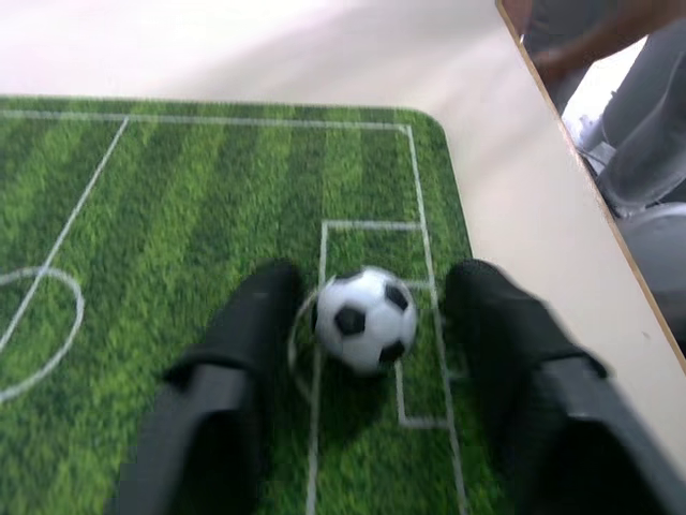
The distance between the lens and pixel 378,160 is 14.4 cm.
The distance between the lens and the soccer ball seen at 366,320 is 8.8 cm.
The distance between the lens and pixel 331,394 is 9.4 cm.
The distance between the lens and pixel 314,353 is 9.9 cm.
The distance between the lens and pixel 308,27 is 21.7 cm.
The distance between the lens and pixel 187,221 is 12.6 cm.
For pixel 185,335 versus pixel 540,246, the deeper object is pixel 540,246.
The segment joining the soccer ball seen at 366,320 and pixel 314,353 has a length of 1.8 cm.
